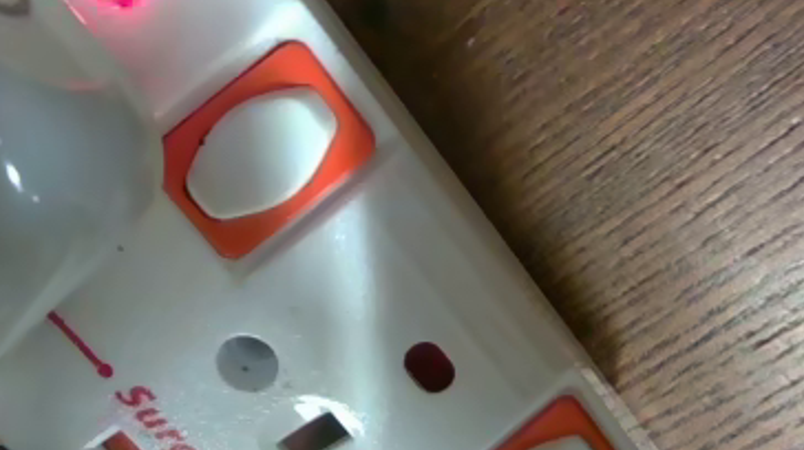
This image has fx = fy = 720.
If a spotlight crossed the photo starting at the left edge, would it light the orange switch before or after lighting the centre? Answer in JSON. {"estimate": "before"}
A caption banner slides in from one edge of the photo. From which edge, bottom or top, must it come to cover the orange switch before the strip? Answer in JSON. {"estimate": "top"}
